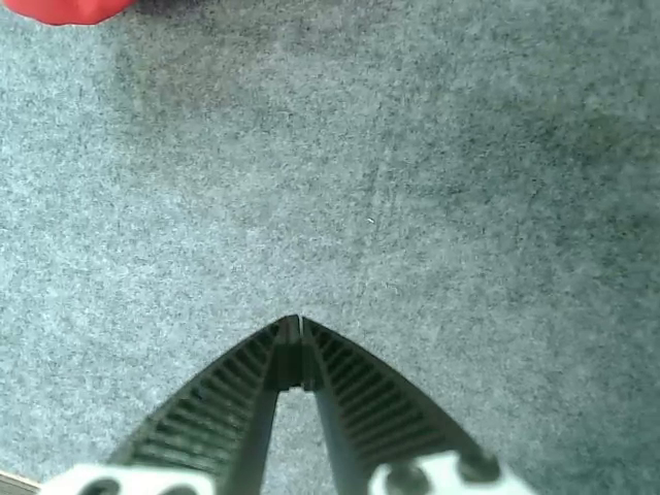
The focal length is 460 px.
When pixel column 156, row 293 and pixel column 578, row 85 are compared by camera distance, the farther is pixel column 156, row 293.
The camera is separated from pixel column 116, row 219 by 274 mm.
From the camera's viewpoint, the farther of pixel column 441, row 428 and pixel column 598, row 119 is pixel column 598, row 119.
Relative to the camera, pixel column 69, row 246 sits at a depth of 281 mm.
Pixel column 372, row 264 sits 256 mm from the camera.
The distance of pixel column 156, row 293 from pixel column 598, row 119 is about 256 mm.
